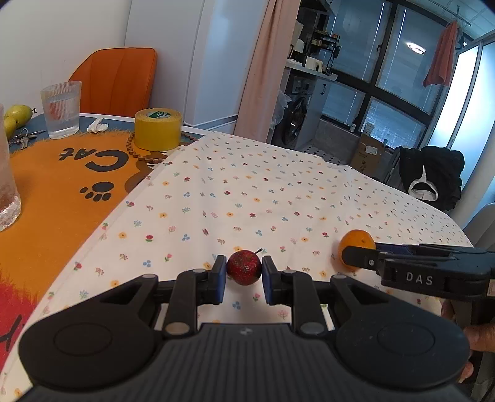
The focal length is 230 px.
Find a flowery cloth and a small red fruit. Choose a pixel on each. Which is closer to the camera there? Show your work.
Flowery cloth: at (224, 194), depth ~ 28.2 cm
Small red fruit: at (243, 264), depth ~ 14.2 cm
Compare the depths: 14.2 < 28.2
Answer: small red fruit
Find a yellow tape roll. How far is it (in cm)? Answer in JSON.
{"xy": [157, 126], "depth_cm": 31.7}
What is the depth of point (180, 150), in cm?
32.0
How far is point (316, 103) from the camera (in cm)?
211.3
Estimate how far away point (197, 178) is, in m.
0.268
